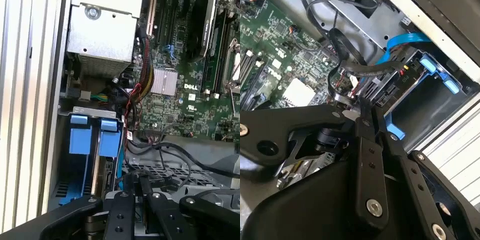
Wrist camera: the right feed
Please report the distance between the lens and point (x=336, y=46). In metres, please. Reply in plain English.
Around 0.310 meters.
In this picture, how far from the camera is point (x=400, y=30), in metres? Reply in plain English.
0.224 meters.
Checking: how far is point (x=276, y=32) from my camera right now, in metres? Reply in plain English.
That's 0.320 meters.
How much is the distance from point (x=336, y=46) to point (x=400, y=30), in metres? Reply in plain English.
About 0.121 meters apart.
